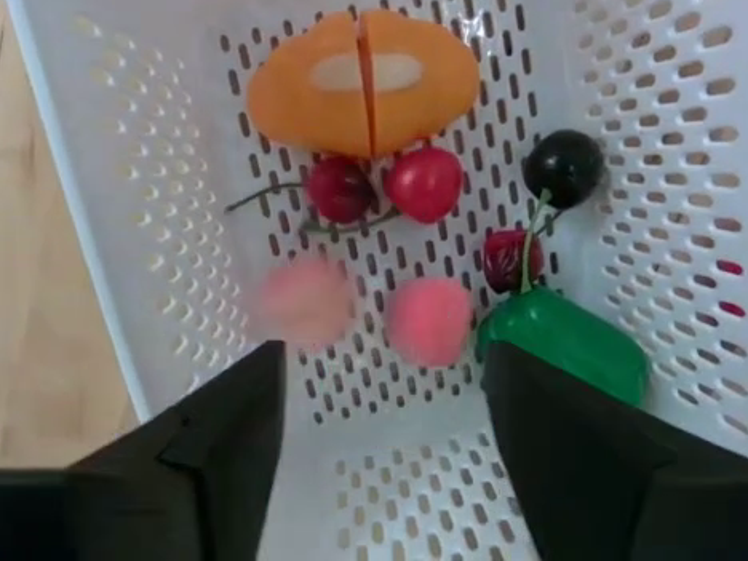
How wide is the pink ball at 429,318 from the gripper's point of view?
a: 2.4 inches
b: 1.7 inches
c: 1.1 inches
c
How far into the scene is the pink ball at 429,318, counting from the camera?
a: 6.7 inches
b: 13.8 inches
a
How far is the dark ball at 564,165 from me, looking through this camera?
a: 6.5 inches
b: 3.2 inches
a
